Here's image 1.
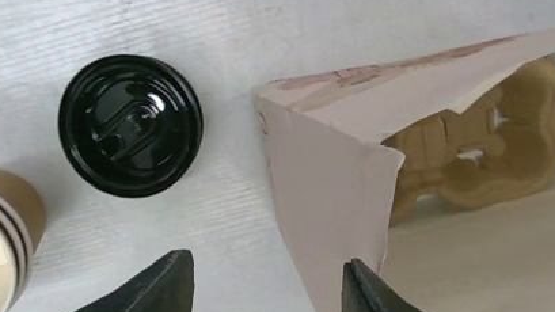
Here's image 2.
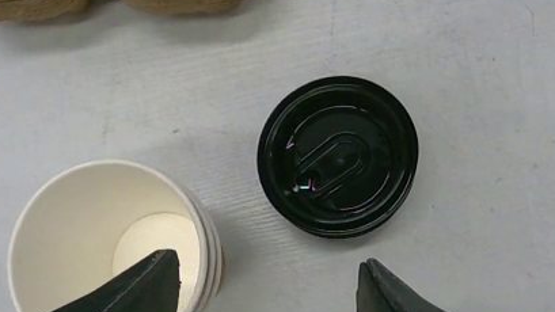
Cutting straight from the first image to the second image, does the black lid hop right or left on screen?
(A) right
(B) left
A
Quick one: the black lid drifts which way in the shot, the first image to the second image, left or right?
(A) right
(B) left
A
